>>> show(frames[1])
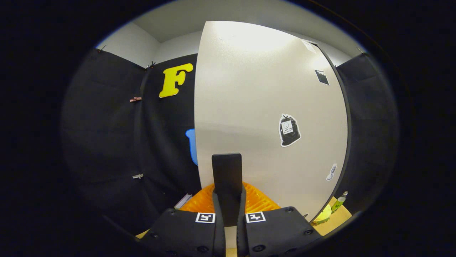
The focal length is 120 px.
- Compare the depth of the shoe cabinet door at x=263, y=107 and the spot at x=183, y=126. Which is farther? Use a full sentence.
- Of the shoe cabinet door at x=263, y=107 and the spot at x=183, y=126, the one sitting further away is the spot at x=183, y=126.
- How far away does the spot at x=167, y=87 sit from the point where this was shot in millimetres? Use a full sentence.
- As far as I can tell, the spot at x=167, y=87 is 715 mm from the camera.
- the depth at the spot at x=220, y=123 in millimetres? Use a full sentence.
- The z-distance from the camera to the spot at x=220, y=123 is 178 mm.
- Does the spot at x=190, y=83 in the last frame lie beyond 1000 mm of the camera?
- No.
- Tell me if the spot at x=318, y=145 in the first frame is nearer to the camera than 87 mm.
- No.
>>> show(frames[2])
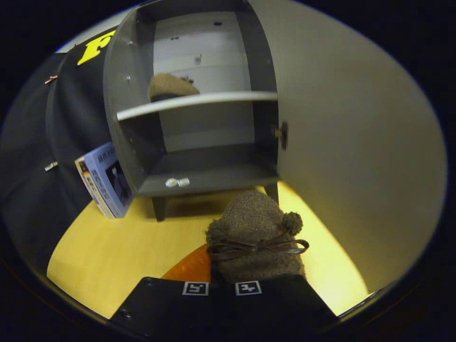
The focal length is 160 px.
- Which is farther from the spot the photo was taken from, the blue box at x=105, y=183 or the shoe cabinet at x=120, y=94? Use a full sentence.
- Of the blue box at x=105, y=183 and the shoe cabinet at x=120, y=94, the one farther from the camera is the blue box.
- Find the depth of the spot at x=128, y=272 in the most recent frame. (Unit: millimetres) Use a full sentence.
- Measured from the camera, the spot at x=128, y=272 in the most recent frame is 224 mm away.
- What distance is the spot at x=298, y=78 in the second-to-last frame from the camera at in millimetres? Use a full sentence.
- From the lens, the spot at x=298, y=78 in the second-to-last frame is about 185 mm away.
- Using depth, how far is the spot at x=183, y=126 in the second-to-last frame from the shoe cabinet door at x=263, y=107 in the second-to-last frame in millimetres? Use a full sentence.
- The shoe cabinet door at x=263, y=107 in the second-to-last frame lies at a distance from the spot at x=183, y=126 in the second-to-last frame of about 637 mm.
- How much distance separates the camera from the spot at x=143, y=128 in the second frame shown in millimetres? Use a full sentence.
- The depth of the spot at x=143, y=128 in the second frame shown is 383 mm.
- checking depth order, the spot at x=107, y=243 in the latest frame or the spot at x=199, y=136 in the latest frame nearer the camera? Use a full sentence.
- In the comparison between the spot at x=107, y=243 in the latest frame and the spot at x=199, y=136 in the latest frame, the closer to the camera is the spot at x=107, y=243 in the latest frame.
